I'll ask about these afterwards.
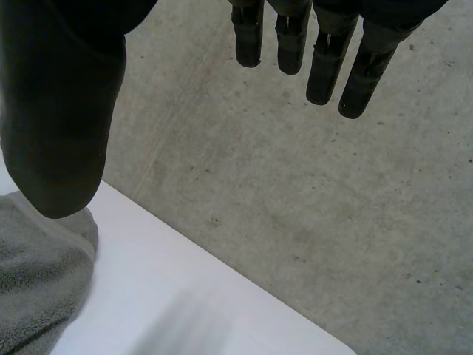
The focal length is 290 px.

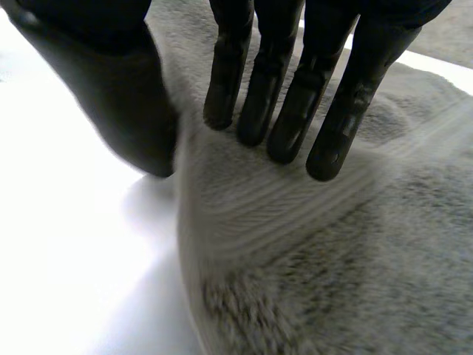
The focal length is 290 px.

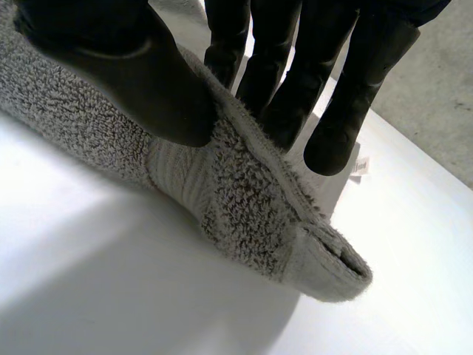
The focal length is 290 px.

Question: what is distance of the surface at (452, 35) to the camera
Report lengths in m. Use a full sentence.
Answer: The surface at (452, 35) has a depth from the camera of 0.542 m.

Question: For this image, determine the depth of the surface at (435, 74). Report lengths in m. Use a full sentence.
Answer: The surface at (435, 74) appears at a camera distance of 0.574 m.

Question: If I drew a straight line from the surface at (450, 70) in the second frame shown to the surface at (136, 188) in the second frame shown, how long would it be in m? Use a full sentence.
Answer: The segment joining the surface at (450, 70) in the second frame shown and the surface at (136, 188) in the second frame shown has a length of 0.588 m.

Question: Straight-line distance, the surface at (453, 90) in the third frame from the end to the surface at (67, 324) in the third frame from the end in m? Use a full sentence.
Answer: The direct distance between the surface at (453, 90) in the third frame from the end and the surface at (67, 324) in the third frame from the end works out to 0.744 m.

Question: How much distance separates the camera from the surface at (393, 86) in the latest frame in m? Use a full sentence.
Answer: The picture puts the surface at (393, 86) in the latest frame at a depth of 0.619 m.

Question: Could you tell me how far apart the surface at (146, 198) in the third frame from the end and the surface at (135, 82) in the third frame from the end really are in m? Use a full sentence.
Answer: From the surface at (146, 198) in the third frame from the end to the surface at (135, 82) in the third frame from the end it is 0.279 m.

